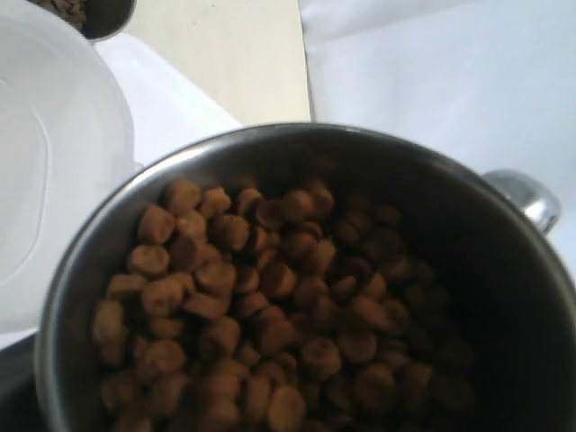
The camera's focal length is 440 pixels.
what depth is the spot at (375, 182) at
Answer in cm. 10.6 cm
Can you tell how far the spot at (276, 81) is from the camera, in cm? 50.9 cm
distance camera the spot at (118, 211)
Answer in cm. 9.0 cm
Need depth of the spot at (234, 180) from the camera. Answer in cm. 10.6 cm
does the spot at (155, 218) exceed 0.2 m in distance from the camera no
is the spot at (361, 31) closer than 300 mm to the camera no
